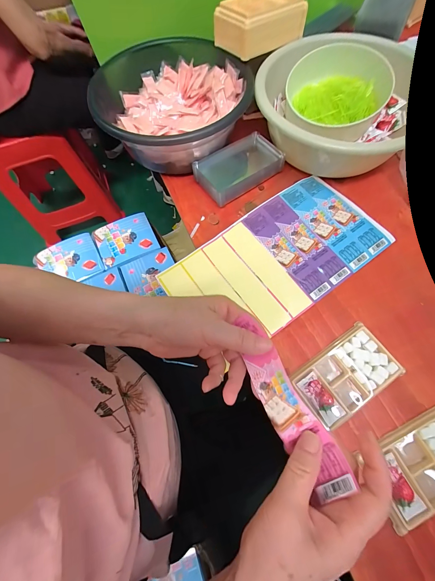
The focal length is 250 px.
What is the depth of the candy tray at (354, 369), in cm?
32.0
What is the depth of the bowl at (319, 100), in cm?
43.5
